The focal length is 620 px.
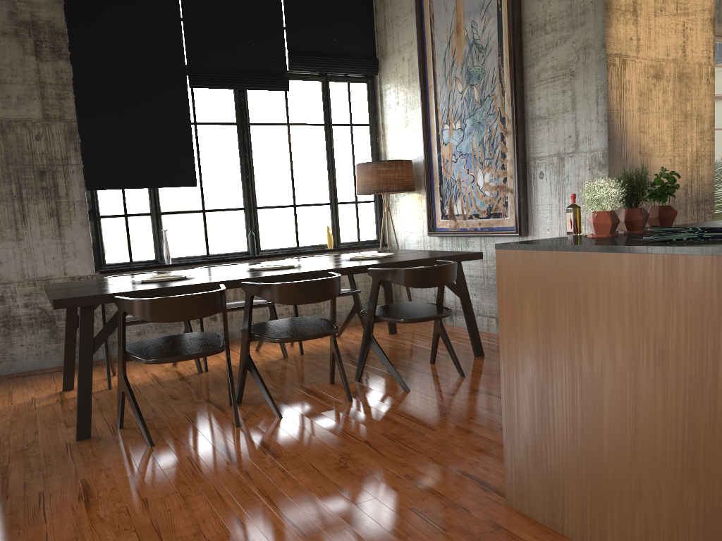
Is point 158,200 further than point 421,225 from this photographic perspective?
No

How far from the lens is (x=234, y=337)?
776 centimetres

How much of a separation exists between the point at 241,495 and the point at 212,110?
5.45 metres

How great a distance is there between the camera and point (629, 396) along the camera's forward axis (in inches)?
91.0

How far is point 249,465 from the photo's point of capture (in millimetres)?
3712

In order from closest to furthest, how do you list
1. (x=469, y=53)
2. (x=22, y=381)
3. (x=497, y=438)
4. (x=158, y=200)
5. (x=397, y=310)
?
(x=497, y=438) → (x=397, y=310) → (x=22, y=381) → (x=469, y=53) → (x=158, y=200)

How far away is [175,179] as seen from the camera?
7.30 m

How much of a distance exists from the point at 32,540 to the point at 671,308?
2.98m

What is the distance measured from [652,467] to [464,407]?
228 centimetres

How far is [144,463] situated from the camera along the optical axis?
3854 mm

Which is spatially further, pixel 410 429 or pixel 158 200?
pixel 158 200

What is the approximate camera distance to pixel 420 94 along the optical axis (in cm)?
750

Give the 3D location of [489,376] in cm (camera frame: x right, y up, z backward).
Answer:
(109, -73, -529)

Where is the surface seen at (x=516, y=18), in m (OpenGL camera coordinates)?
(1.51, 2.64, -6.05)

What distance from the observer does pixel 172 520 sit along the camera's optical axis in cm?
308

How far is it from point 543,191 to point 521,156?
43cm

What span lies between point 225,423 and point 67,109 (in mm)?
4213

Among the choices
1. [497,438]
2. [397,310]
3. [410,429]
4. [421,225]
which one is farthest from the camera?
[421,225]

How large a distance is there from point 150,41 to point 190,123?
38.4 inches

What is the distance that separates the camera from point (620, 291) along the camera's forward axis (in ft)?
7.53

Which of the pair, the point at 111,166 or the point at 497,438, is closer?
the point at 497,438

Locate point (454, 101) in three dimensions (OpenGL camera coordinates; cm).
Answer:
(105, 214, -706)

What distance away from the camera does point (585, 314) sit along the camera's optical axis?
2450mm
